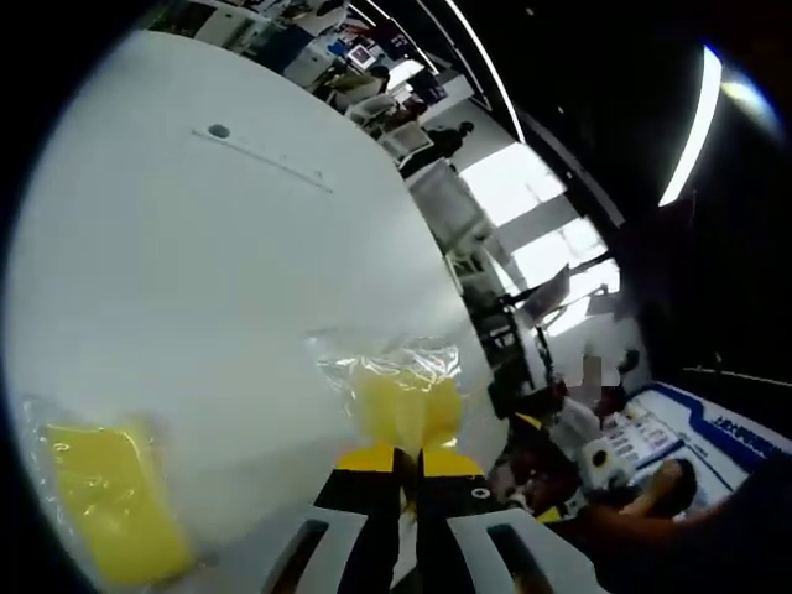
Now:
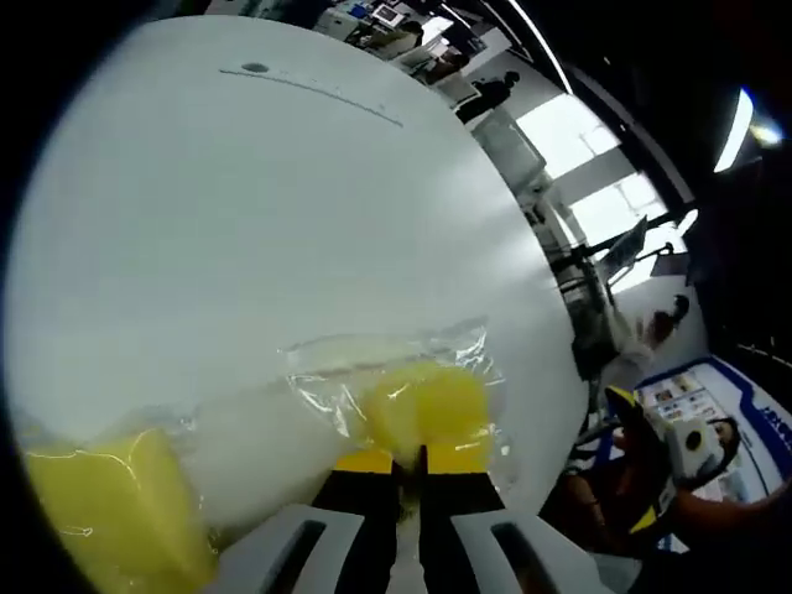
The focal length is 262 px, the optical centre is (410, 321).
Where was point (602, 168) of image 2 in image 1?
[546, 215]
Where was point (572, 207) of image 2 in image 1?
[513, 253]
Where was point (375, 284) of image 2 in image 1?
[293, 340]
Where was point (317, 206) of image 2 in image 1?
[255, 279]
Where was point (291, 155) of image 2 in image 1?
[239, 232]
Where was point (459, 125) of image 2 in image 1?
[399, 183]
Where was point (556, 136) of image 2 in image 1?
[503, 185]
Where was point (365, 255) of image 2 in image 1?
[287, 318]
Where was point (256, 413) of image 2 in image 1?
[210, 422]
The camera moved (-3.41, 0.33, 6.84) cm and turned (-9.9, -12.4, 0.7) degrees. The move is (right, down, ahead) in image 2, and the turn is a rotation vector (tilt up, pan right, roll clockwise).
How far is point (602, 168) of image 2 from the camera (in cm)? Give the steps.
Same point in image 1: (546, 215)
Lens distortion: too large to triangulate
Depth ≈ 280.2 cm
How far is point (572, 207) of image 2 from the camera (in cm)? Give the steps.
Same point in image 1: (513, 253)
Lens distortion: too large to triangulate
Depth ≈ 332.0 cm
